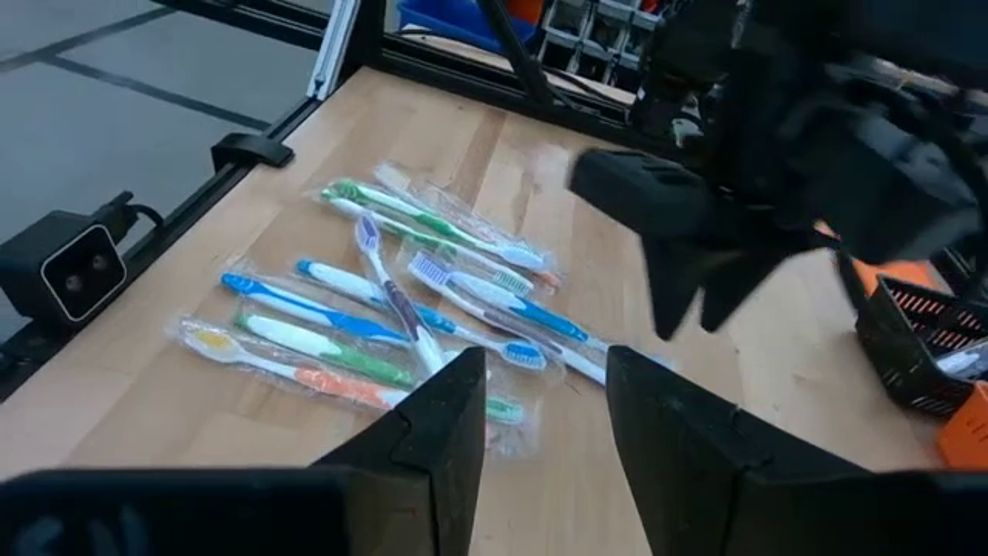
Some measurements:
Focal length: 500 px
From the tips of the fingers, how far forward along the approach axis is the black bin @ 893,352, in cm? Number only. 25.5
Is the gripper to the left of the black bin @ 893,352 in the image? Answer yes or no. Yes.
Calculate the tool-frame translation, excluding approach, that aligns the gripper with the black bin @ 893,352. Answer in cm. right 30.8 / down 13.9
